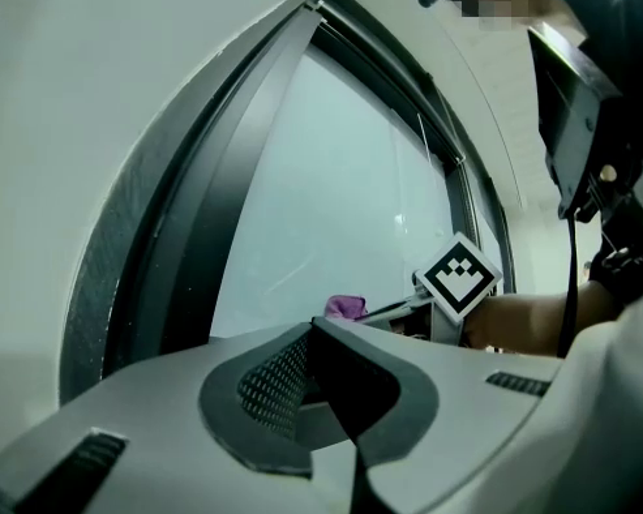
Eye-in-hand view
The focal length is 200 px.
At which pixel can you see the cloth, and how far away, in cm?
column 347, row 308, 29.1 centimetres
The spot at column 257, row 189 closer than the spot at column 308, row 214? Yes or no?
Yes
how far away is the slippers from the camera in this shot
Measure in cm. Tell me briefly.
I can't spot any slippers.
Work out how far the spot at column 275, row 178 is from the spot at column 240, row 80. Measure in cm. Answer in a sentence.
The Euclidean distance from the spot at column 275, row 178 to the spot at column 240, row 80 measures 14.2 centimetres.
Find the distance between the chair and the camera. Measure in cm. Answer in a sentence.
This image doesn't seem to have a chair in it.
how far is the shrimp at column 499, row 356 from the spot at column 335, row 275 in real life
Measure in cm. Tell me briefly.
The camera can't see the shrimp from here.
